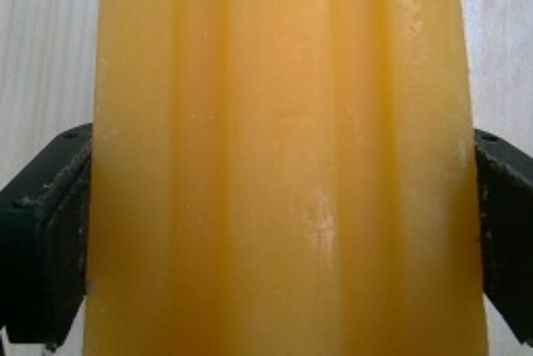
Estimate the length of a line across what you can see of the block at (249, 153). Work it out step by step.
Physical span ≈ 6.6 cm
Endpoints: (92, 153), (473, 153)
Apparent span = 473 − 92 = 381 px
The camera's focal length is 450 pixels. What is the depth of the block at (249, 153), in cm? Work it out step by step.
Depth = focal length × physical span ÷ apparent span = 450 × 6.6 ÷ 381 = 7.8 cm
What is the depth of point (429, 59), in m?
0.079
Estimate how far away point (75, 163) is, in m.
0.077
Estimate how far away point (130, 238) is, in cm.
7.6
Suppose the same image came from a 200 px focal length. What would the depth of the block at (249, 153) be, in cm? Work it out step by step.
Depth = focal length × physical span ÷ apparent span = 200 × 6.6 ÷ 381 = 3.5 cm
